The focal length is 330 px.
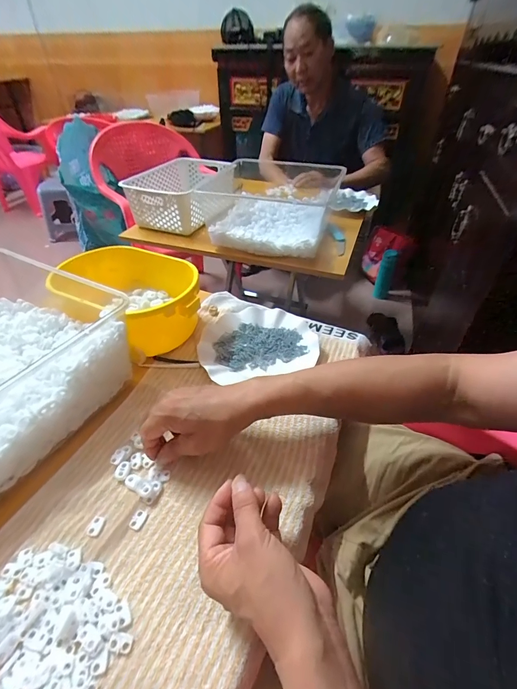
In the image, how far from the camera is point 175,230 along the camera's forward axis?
87.9cm

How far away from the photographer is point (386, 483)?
44.0 centimetres

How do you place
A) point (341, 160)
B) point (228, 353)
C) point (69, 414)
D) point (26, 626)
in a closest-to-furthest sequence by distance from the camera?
point (26, 626) < point (69, 414) < point (228, 353) < point (341, 160)

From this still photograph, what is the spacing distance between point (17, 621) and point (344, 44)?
7.288ft

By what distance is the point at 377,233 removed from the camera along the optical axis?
5.331 ft

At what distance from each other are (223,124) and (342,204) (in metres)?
1.229

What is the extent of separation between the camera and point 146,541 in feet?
1.095

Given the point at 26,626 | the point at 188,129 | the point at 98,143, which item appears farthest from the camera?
the point at 188,129

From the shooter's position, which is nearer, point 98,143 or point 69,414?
point 69,414

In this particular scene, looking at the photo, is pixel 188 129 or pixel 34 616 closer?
pixel 34 616

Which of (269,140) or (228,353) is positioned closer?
(228,353)

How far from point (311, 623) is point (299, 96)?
5.172ft

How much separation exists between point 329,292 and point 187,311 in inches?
47.86

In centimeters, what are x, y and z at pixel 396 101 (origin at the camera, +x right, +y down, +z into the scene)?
(62.0, -109.0, 149.0)

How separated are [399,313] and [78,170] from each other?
1.575m

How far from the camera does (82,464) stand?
396 mm

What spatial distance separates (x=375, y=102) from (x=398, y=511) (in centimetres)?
172.1

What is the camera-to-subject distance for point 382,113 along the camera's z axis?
1531mm

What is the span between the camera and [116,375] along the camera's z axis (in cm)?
44.9

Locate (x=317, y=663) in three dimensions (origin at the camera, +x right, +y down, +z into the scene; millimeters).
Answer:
(38, 203, 211)

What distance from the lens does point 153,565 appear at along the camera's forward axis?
1.042 ft

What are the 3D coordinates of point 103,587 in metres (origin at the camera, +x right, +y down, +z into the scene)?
(-0.141, 0.221, 0.302)

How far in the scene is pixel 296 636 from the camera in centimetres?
21.9
